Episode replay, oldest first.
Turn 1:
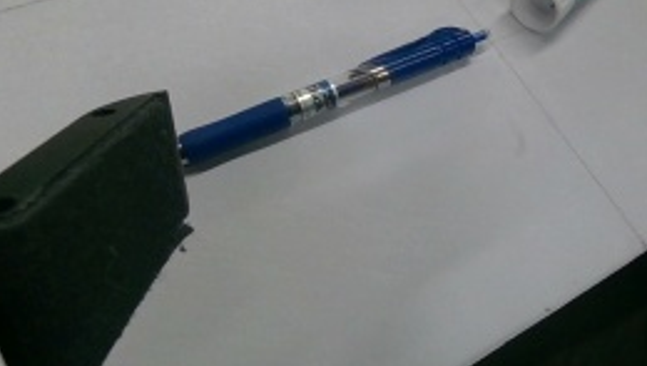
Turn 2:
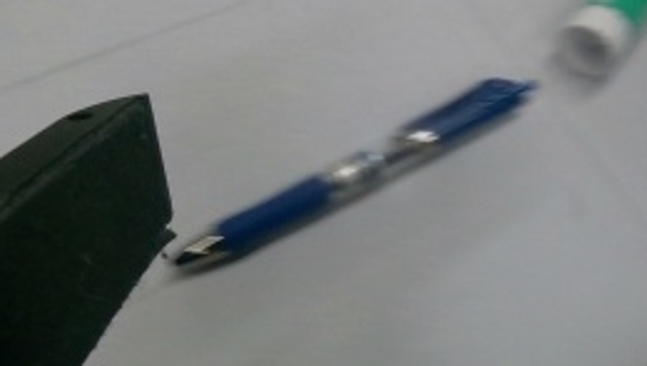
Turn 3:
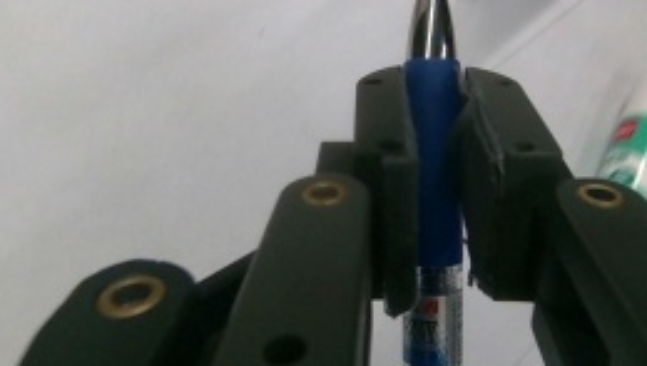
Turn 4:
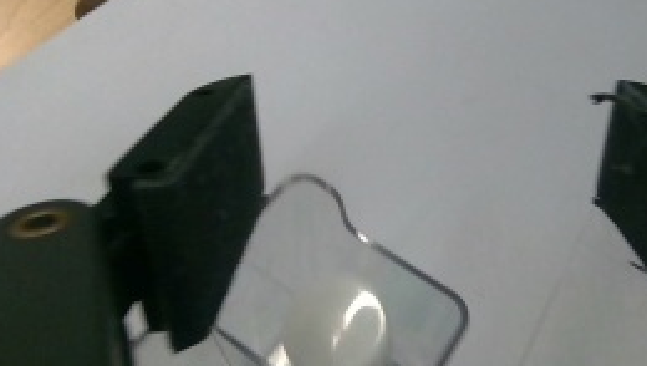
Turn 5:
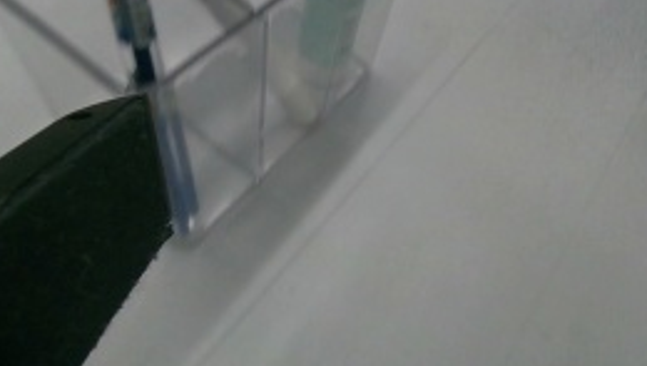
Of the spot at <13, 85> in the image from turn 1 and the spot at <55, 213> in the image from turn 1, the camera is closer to the spot at <55, 213> in the image from turn 1.
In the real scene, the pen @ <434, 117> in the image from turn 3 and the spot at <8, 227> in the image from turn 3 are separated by 170 mm, point to point.
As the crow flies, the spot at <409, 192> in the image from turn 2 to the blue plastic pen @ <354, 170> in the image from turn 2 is 22 mm.
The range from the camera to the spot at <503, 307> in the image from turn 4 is 233 mm.
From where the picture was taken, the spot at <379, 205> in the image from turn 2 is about 190 mm away.
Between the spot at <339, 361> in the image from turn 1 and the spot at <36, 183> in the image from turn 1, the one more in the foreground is the spot at <36, 183> in the image from turn 1.
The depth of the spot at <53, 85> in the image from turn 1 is 211 mm.
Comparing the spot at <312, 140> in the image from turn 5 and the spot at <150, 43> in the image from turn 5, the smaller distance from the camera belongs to the spot at <150, 43> in the image from turn 5.
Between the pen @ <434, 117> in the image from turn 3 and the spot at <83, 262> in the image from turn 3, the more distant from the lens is the spot at <83, 262> in the image from turn 3.
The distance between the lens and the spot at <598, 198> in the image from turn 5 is 248 mm.
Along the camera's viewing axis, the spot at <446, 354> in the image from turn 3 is 108 mm out.
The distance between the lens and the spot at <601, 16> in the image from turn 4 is 339 mm.
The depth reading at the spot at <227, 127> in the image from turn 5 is 179 mm.
